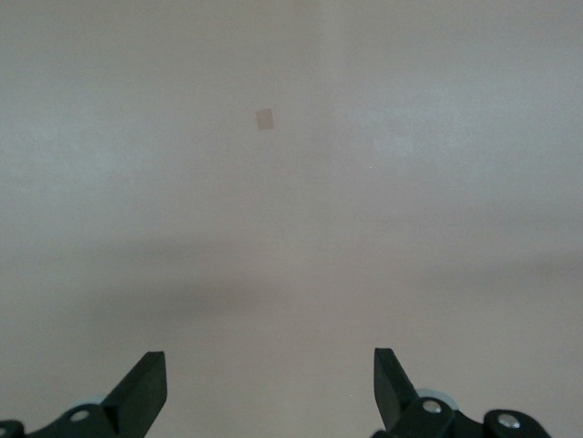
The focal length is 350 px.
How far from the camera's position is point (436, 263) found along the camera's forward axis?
22.10 inches

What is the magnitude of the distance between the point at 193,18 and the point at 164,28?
0.045 m

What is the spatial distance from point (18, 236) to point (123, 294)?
184mm

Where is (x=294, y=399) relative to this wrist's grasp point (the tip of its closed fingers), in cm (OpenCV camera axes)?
(1.1, 23.4, 42.6)

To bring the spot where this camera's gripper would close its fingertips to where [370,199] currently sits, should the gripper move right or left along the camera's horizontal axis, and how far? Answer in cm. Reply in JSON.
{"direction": "right", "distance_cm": 12.8}

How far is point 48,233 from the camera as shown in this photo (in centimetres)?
54.8

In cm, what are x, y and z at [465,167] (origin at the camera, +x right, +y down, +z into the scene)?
(26.3, -8.6, 54.2)

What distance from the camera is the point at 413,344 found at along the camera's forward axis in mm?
579

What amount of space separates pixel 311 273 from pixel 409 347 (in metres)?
0.206

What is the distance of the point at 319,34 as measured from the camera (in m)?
0.514

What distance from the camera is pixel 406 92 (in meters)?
0.526

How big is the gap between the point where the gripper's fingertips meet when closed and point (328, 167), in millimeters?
408

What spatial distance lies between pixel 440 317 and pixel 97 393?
1.913 ft

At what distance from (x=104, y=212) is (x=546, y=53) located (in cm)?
71.0

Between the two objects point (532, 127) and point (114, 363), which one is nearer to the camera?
point (532, 127)

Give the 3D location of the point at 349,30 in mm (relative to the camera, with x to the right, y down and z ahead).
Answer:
(81, -282, 514)

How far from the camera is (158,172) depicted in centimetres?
53.9

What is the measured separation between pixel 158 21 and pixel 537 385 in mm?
835

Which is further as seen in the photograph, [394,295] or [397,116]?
[394,295]

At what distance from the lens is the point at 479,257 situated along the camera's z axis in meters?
0.561

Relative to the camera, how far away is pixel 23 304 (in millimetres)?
563

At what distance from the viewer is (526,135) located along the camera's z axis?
0.536 meters

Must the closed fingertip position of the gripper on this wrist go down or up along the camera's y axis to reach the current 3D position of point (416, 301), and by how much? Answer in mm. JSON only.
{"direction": "down", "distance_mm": 65}

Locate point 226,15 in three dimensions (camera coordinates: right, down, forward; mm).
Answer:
(-99, -302, 510)
